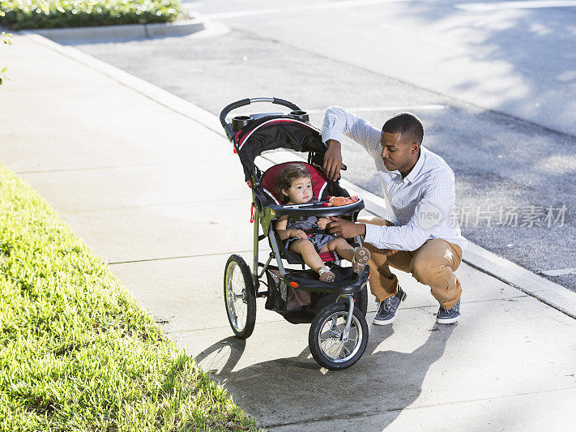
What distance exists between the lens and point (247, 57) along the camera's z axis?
14.9m

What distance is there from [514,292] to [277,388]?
6.70 ft

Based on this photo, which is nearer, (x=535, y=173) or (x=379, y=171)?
(x=379, y=171)

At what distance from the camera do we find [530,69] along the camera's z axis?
44.2 feet

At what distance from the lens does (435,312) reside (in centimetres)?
516

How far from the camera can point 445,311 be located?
4.93 metres

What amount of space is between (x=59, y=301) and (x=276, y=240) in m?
1.54

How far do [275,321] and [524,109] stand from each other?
7.06 m

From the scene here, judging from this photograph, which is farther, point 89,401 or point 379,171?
point 379,171

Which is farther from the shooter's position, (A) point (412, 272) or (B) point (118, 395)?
(A) point (412, 272)

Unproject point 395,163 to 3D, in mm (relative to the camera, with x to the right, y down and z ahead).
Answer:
(625, -305, 4621)

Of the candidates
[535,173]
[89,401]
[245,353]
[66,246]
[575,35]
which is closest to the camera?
[89,401]

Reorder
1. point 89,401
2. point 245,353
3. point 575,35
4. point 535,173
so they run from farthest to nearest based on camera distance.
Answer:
point 575,35 → point 535,173 → point 245,353 → point 89,401

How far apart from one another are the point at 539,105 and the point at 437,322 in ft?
22.7

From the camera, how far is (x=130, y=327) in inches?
190

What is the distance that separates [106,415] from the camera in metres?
3.86

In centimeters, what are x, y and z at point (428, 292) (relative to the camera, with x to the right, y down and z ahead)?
(97, 52, 549)

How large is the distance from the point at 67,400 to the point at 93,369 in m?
0.28

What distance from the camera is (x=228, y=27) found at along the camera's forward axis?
18696 mm

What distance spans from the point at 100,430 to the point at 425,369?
1.79m

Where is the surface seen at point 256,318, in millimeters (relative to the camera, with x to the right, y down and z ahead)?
(-201, 649, 5048)

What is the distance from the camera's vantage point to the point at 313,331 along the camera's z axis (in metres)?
4.23

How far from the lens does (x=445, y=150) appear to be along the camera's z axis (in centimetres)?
906
